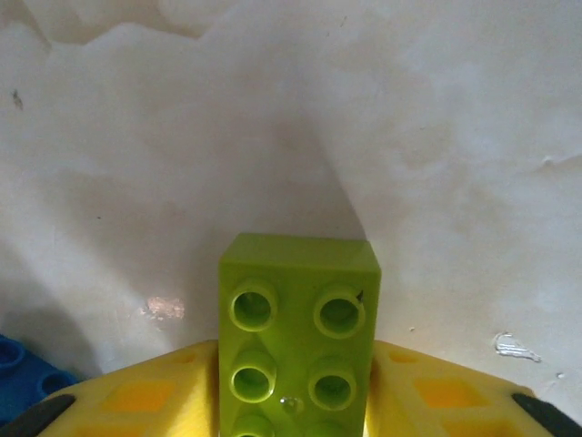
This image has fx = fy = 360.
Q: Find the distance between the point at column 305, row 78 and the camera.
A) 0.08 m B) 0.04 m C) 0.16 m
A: A
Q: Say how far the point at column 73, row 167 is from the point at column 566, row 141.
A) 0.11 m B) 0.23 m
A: A
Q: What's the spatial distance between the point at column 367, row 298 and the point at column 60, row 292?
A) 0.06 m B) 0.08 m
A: B
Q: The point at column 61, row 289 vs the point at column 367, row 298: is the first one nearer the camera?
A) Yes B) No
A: B
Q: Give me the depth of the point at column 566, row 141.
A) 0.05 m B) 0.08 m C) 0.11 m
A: B
